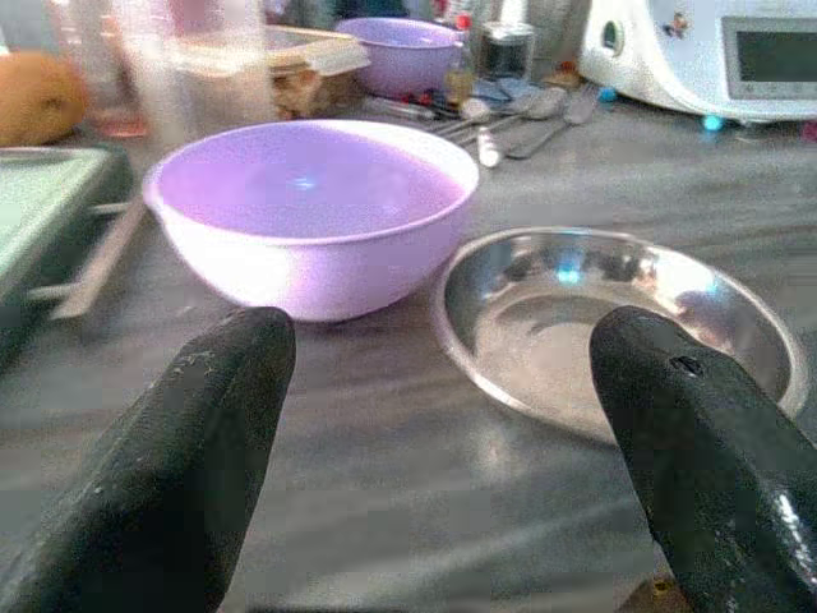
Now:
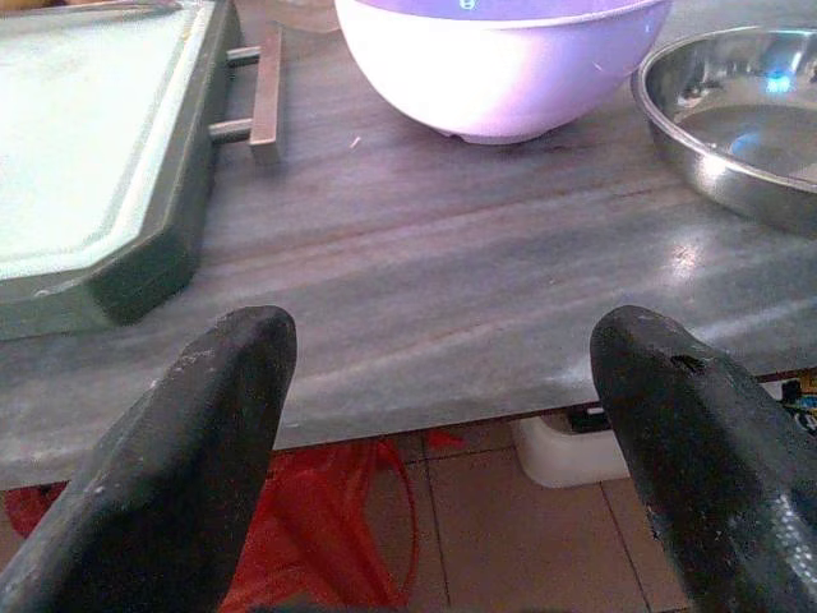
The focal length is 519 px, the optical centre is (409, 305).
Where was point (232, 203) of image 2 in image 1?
[30, 373]
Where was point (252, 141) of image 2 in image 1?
[63, 311]
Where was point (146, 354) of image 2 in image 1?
out of view
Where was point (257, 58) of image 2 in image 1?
[120, 214]
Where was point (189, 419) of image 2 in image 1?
on the gripper
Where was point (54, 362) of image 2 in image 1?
out of view
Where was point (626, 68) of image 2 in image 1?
[418, 272]
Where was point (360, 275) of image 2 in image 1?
hidden
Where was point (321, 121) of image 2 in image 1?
[160, 285]
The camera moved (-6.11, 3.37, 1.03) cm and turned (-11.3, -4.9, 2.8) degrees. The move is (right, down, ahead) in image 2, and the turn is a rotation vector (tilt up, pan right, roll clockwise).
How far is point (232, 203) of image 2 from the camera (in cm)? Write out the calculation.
In image 1: (30, 373)
Lens distortion: small
With the camera's turn undone = (30, 373) rotated by (11.3, 4.9, -2.8) degrees = (98, 286)
Disparity in x = 98 - 232 = -134 px
Pixels from centre = 98 - 409 = -311 px
Depth = (focal length × move right - pixels from centre × move ahead) / disparity = (519 × (-6.11) - (-311) × 1.03) / (-134) = (-3171.09 - (-320.33)) / (-134) = -2850.76 / (-134) = 21.3 cm
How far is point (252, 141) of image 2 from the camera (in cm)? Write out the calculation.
In image 1: (63, 311)
Lens distortion: small
With the camera's turn undone = (63, 311) rotated by (11.3, 4.9, -2.8) degrees = (118, 225)
Disparity in x = 118 - 252 = -134 px
Pixels from centre = 118 - 409 = -291 px
Depth = (focal length × move right - pixels from centre × move ahead) / disparity = (519 × (-6.11) - (-291) × 1.03) / (-134) = (-3171.09 - (-299.73)) / (-134) = -2871.36 / (-134) = 21.4 cm
